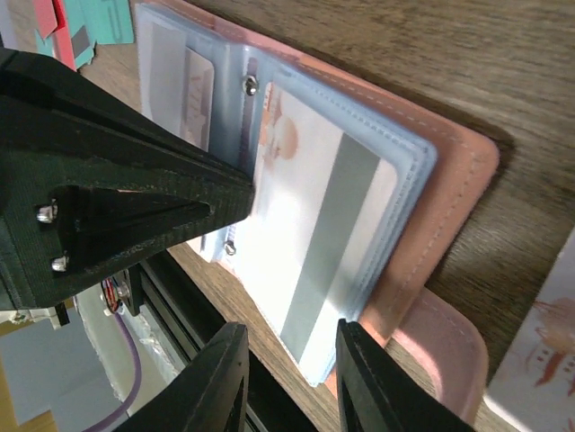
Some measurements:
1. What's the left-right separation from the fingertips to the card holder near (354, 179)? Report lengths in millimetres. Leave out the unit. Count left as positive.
-16
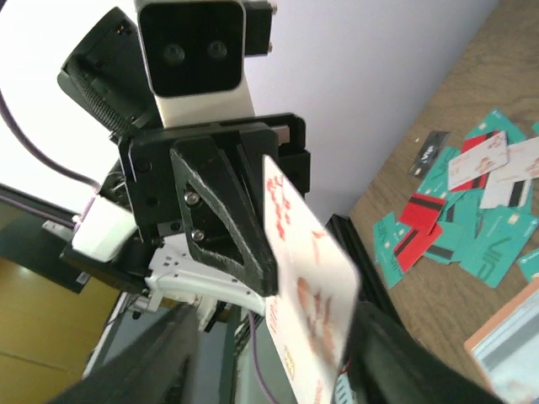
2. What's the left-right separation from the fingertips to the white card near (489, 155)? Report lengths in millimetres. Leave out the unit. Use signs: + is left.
-282
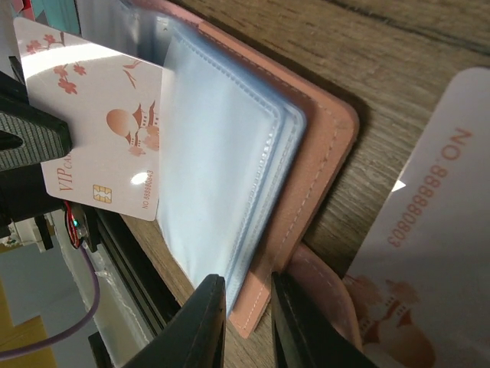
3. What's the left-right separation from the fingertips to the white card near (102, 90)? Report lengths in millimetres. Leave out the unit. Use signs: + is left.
53
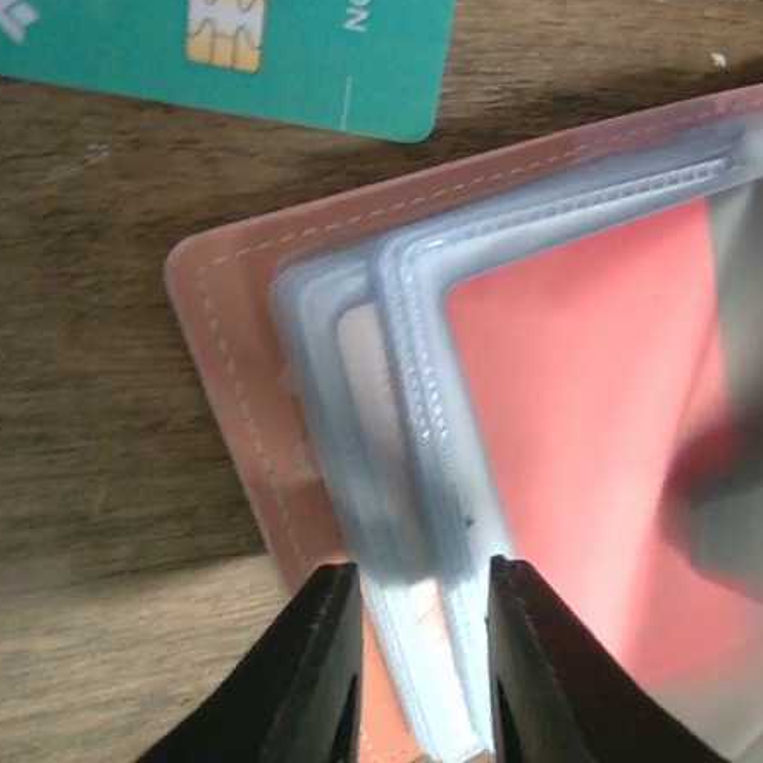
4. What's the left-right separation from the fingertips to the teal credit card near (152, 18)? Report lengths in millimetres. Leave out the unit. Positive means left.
31
